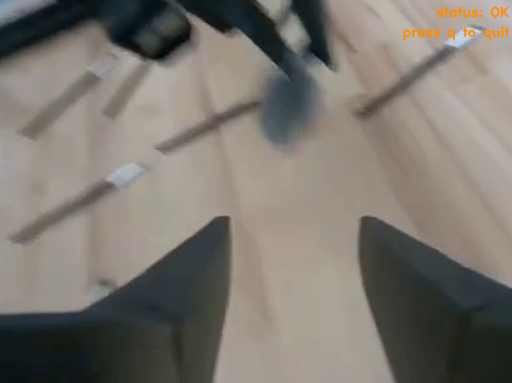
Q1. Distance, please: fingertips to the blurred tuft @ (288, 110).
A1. 25.9 centimetres

